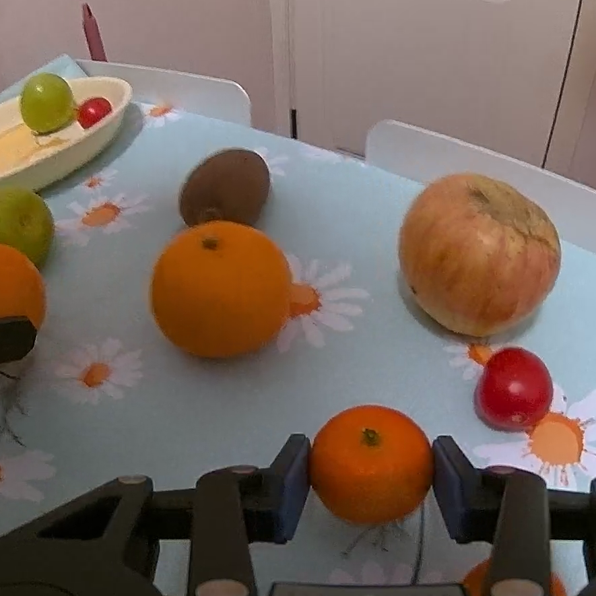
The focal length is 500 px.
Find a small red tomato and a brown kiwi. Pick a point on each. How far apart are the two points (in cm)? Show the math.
Small red tomato: pixel (512, 399), depth ≈ 18.0 cm
Brown kiwi: pixel (227, 186), depth ≈ 25.0 cm
Offset in the image plane ≈ 16.2 cm
Depth offset = 25.0 - 18.0 = 7.0 cm
Total distance = √(offset in the image plane² + depth offset²) = √(16.2² + 7.0²) = 17.6 cm
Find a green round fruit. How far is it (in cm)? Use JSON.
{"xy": [15, 217], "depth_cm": 21.6}
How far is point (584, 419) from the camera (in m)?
0.197
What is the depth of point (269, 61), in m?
1.303
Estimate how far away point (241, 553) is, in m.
0.067
